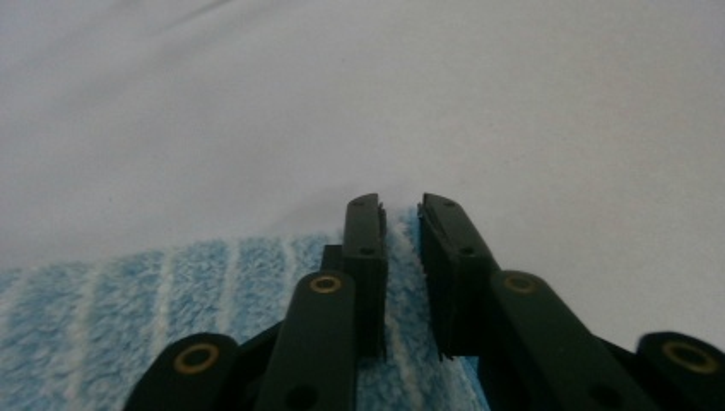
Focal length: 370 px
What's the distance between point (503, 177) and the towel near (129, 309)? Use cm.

11.8 centimetres

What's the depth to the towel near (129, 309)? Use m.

0.084 metres

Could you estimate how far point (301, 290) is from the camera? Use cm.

6.9 centimetres

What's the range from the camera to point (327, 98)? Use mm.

134 millimetres

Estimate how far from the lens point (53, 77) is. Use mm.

124 millimetres

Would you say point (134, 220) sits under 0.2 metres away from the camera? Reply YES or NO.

YES

